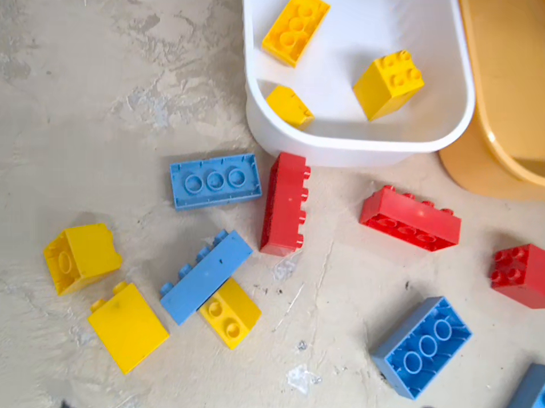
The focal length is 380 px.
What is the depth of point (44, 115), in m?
0.284
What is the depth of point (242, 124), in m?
0.307
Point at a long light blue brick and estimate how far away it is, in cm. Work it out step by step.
Position in the image: (206, 275)
Edge pixels: (167, 311), (242, 238)
Size in the image = √((242 − 167)² + (311 − 238)²) = 105 px
Real size ≈ 6.3 cm
Distance = focal length × real size / size in the image = 380 × 6.3 / 105 = 22.8 cm
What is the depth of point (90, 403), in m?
0.242
